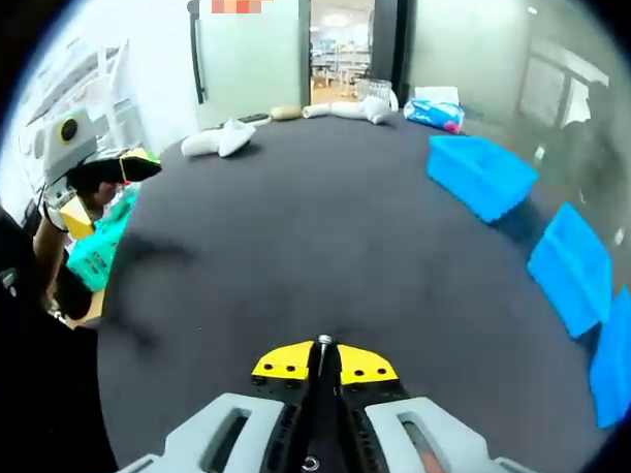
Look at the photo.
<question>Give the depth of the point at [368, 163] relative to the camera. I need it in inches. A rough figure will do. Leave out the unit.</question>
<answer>11</answer>
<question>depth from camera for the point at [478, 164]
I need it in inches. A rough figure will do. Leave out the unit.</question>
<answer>11</answer>
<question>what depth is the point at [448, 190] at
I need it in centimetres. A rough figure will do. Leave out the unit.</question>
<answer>23</answer>
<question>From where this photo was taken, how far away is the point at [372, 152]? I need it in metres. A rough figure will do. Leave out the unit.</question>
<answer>0.30</answer>
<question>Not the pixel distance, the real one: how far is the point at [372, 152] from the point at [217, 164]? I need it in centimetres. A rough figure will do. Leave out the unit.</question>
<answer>23</answer>
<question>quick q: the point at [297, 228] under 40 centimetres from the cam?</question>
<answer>Yes.</answer>
